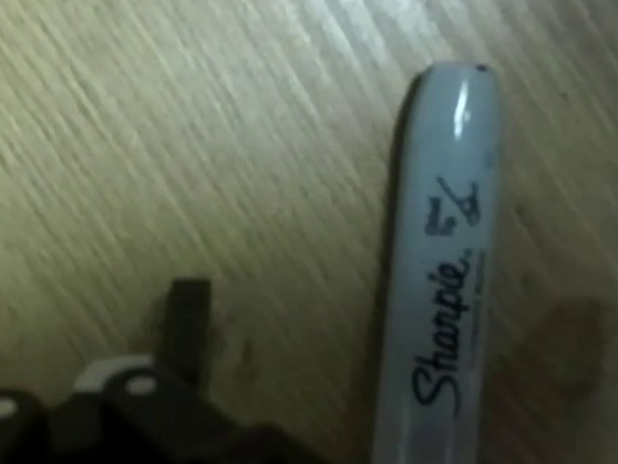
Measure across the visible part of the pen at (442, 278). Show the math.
Real size ≈ 2.0 cm
Endpoints: (387, 274), (487, 282)
Size in pixels = sqrt((487 - 387)^2 + (282 - 274)^2) = 100 px
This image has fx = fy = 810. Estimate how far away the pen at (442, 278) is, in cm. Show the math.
Distance = focal length * real size / size in pixels = 810 * 2.0 / 100 = 16.2 cm
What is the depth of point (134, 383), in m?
0.116
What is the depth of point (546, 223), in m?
0.171
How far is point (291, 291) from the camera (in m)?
0.173
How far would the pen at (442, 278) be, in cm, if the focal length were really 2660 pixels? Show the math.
Distance = focal length * real size / size in pixels = 2660 * 2.0 / 100 = 53.2 cm
